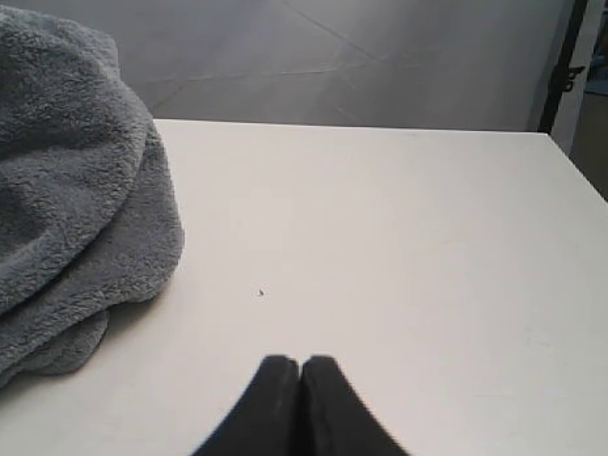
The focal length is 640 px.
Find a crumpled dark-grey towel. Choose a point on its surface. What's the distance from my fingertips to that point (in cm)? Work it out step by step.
Where the fingertips would meet: pixel (298, 437), depth ≈ 12.0 cm
Crumpled dark-grey towel: pixel (3, 215), depth ≈ 34.2 cm
Forward = object depth − fingertip depth = 34.2 − 12.0 = 22.2 cm
Right of the fingertips ≈ -15.3 cm
Down from the fingertips ≈ -5.5 cm
Total distance = √(forward² + right² + down²) = √(22.2² + (-15.3)² + (-5.5)²) = 27.5 cm
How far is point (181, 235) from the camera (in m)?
0.389
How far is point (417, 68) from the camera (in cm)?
110.2
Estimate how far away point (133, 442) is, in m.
0.306
